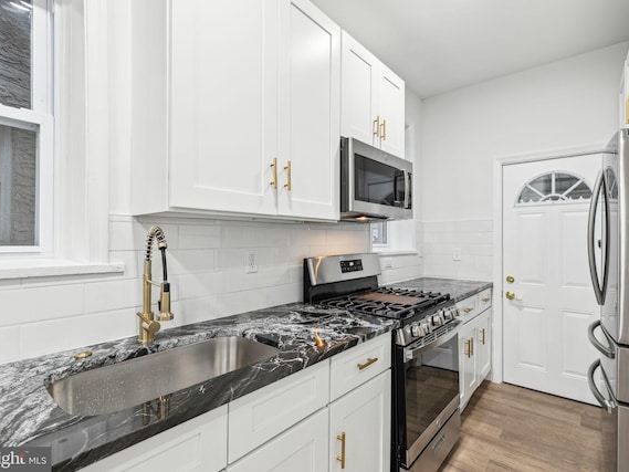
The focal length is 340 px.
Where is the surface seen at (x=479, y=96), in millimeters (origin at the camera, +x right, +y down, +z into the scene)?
(1549, -1308, 3159)

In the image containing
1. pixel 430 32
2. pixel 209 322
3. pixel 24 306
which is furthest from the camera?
pixel 430 32

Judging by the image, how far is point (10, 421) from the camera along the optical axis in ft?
2.45

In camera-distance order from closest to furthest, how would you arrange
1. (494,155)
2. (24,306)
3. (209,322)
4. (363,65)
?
(24,306)
(209,322)
(363,65)
(494,155)

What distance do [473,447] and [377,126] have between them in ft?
6.87

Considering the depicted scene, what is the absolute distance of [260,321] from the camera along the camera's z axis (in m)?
1.58

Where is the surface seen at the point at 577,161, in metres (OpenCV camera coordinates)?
(2.13, -0.60, 2.68)

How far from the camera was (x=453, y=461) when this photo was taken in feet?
6.48

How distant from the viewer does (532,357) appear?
9.40 ft

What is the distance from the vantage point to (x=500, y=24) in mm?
2297

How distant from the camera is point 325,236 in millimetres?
2262

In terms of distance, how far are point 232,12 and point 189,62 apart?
31cm

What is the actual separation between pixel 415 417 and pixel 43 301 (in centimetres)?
159

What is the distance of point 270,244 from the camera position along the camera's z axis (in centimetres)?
189

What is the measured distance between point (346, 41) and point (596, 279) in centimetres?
177

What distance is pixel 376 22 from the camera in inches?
91.4

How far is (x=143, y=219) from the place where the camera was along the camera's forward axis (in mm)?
1385

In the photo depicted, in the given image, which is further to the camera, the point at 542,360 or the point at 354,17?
the point at 542,360

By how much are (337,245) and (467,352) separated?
1.21 m

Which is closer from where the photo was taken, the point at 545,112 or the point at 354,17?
the point at 354,17

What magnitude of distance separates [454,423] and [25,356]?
212cm

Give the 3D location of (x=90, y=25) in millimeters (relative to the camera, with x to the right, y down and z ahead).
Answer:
(-804, -755, 1267)

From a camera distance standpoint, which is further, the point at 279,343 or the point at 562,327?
the point at 562,327
